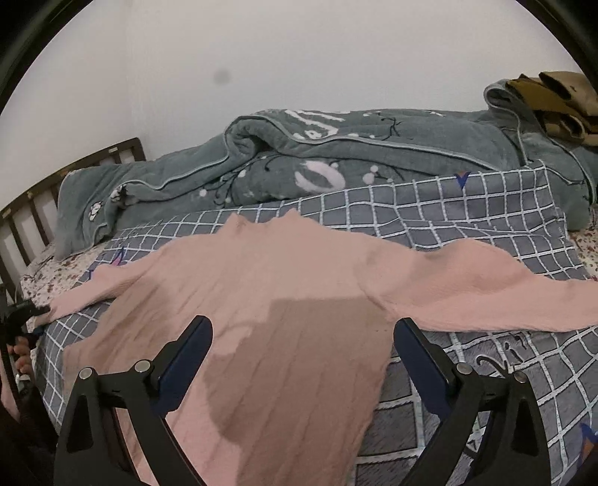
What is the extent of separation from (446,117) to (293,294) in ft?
1.93

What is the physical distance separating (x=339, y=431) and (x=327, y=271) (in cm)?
17.4

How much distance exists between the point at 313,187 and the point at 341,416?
38.0 centimetres

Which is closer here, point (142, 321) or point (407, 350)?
point (407, 350)

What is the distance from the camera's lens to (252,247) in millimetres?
327

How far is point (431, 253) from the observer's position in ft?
0.75

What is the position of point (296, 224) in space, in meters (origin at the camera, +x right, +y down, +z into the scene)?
(-0.010, -0.045, 0.344)

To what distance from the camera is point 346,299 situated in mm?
217

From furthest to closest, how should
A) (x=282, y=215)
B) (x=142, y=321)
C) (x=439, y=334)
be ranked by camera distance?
(x=282, y=215) > (x=142, y=321) > (x=439, y=334)

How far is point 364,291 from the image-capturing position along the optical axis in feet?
0.73

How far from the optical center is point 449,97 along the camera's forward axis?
1.661 ft

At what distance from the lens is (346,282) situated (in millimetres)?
239

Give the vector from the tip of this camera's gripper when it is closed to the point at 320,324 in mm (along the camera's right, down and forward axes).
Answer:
(14, 24, 64)

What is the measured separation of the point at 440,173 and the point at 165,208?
2.006ft

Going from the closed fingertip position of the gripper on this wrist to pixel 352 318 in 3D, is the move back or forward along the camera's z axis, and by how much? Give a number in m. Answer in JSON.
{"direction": "forward", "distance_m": 0.064}

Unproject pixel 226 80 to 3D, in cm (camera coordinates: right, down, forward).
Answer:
(-30.3, -68.4, 68.0)

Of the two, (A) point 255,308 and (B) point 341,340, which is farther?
(A) point 255,308

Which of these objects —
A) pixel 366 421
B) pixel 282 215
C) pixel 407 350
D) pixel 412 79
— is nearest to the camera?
pixel 407 350

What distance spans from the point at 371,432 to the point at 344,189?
1.257 ft

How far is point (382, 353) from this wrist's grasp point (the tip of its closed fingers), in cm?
7.4

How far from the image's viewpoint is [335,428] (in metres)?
0.11

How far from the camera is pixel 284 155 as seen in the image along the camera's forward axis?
0.45m

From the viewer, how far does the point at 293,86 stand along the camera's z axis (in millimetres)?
652

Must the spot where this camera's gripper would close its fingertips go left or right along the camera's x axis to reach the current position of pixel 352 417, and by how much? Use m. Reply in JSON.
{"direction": "right", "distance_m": 0.030}

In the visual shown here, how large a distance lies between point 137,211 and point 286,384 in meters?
0.62

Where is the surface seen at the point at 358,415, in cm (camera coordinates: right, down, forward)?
(3.4, 10.1, 11.7)

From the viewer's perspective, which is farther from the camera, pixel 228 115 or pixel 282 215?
pixel 228 115
